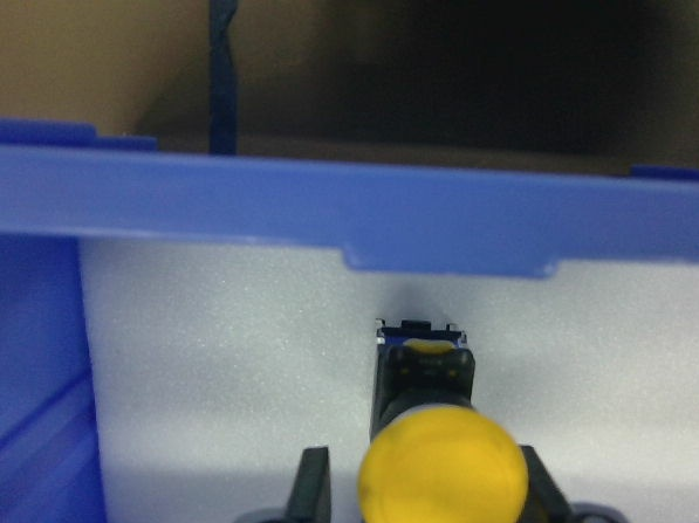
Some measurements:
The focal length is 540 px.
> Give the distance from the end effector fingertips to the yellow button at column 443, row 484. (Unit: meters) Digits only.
0.038
